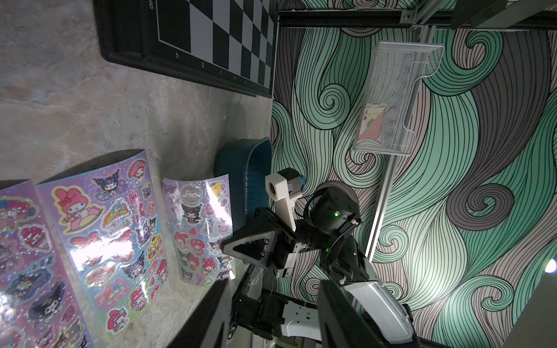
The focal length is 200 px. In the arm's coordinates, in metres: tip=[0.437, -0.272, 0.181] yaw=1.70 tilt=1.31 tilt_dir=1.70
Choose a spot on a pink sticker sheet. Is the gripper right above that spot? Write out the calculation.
Pink sticker sheet: at (99, 204)
Where the gripper would land: (38, 225)
Error right in the image: about 0.037 m
Error up in the image: about -0.008 m (as if seen from straight overhead; perspective puts the point's pixel above the landing spot)
Image right, in the arm's axes = (cos(yaw), sin(yaw)) = (cos(1.70), sin(1.70)) = (-0.129, 0.992)
Image up, in the arm's axes = (-sin(yaw), cos(yaw)) = (-0.992, -0.129)
Move = error right * image right + error up * image up = 0.037 * (-0.129, 0.992) + (-0.008) * (-0.992, -0.129) = (0.003, 0.038) m
Goal = tip + move = (0.437, -0.272) + (0.003, 0.038) = (0.440, -0.234) m
Distance to move = sqrt(0.003^2 + 0.038^2) = 0.038 m
Lined up (within 0.02 m)? 0.038 >= 0.02, so no
